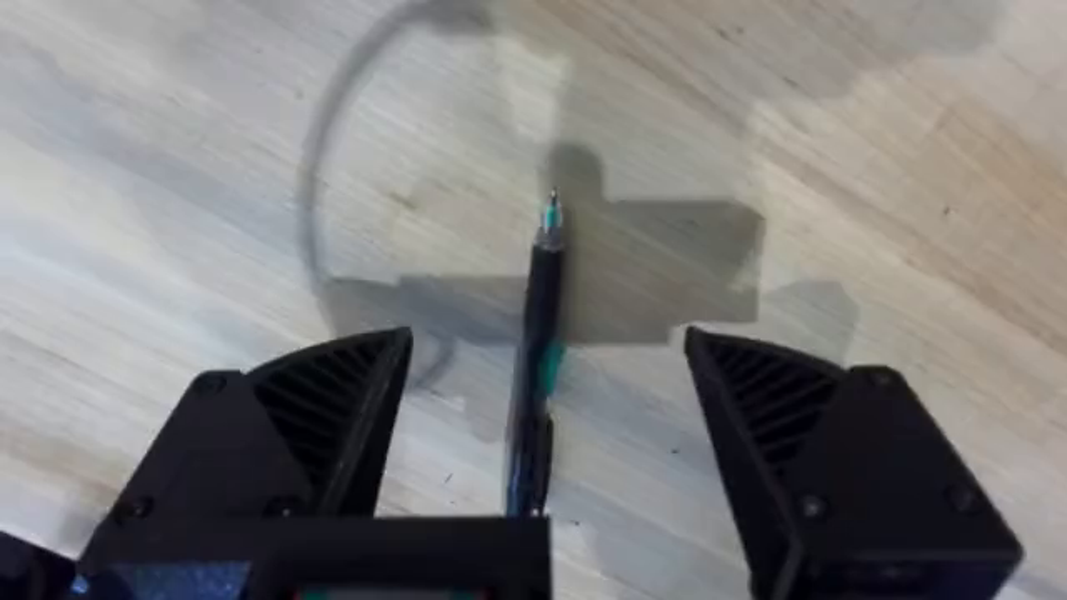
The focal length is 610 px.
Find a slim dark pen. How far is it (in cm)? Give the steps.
Position in the image: (539, 352)
Endpoints: (517, 350), (560, 355)
Apparent size = sqrt((560 - 517)^2 + (355 - 350)^2) = 43 px
True size ≈ 1.6 cm
Distance = focal length * true size / apparent size = 610 * 1.6 / 43 = 22.7 cm
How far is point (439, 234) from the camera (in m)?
0.21
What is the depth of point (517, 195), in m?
0.20
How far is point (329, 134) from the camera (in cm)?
19.7
